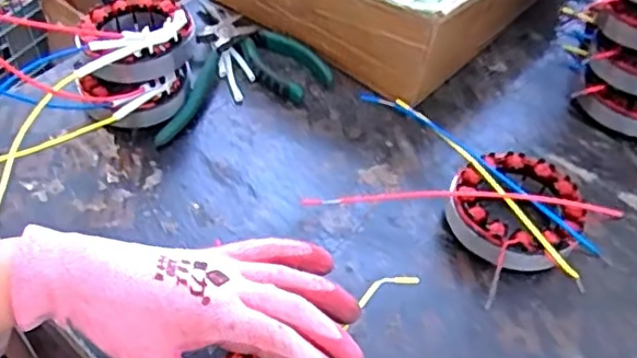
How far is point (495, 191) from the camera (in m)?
0.446
